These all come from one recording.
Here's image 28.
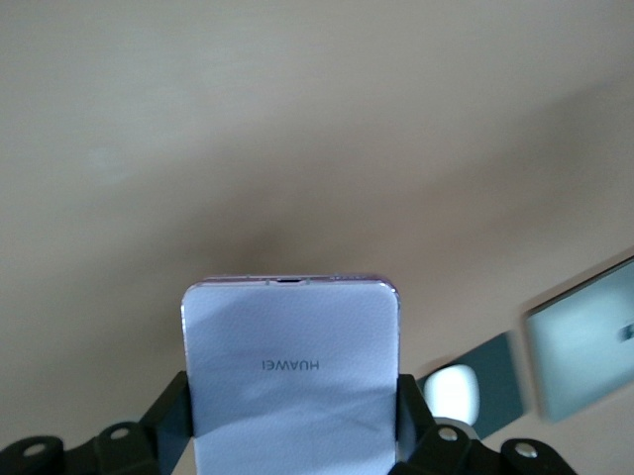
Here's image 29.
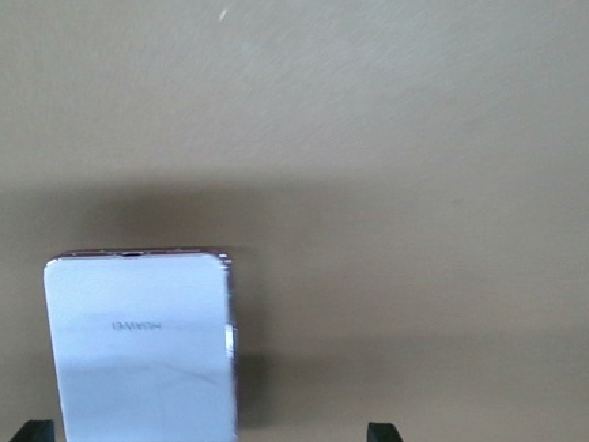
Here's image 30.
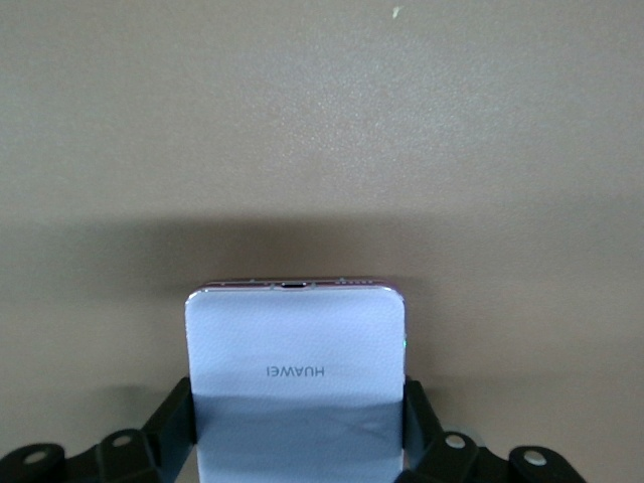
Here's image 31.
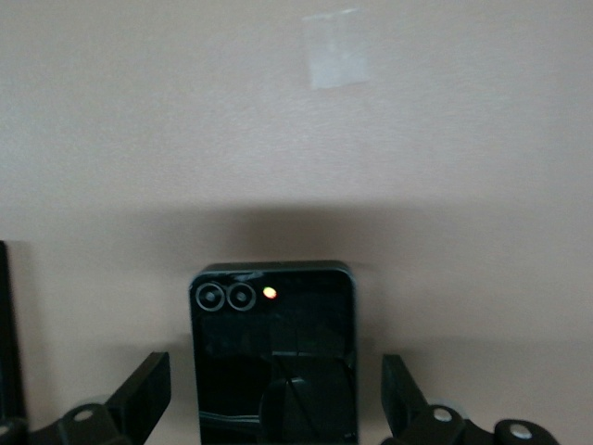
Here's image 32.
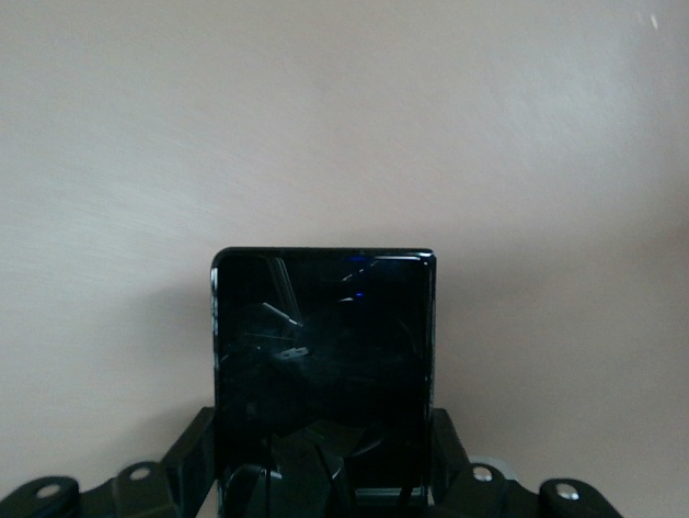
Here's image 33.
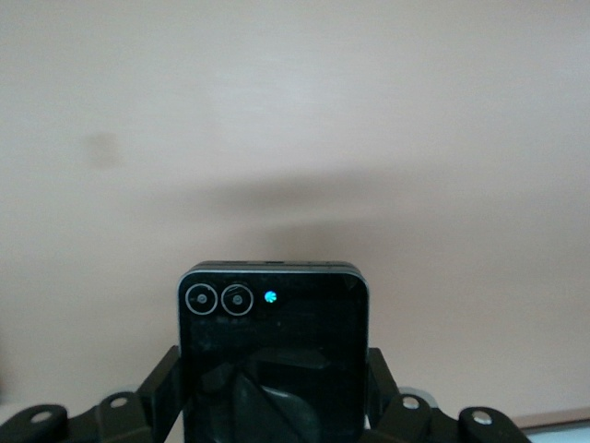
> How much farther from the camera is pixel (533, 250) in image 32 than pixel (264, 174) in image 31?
0.052 meters
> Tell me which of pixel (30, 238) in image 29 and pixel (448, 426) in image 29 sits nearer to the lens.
pixel (30, 238) in image 29
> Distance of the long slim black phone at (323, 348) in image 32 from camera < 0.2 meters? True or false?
true
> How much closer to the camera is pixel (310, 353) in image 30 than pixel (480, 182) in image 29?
0.096 meters
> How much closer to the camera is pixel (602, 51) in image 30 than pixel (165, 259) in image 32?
0.043 meters
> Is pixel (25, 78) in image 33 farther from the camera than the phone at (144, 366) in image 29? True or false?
true
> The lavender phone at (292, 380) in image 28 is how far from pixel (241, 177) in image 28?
0.265 meters
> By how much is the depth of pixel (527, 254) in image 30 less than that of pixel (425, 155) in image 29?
0.078 meters
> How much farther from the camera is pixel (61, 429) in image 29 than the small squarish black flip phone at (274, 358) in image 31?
0.081 meters
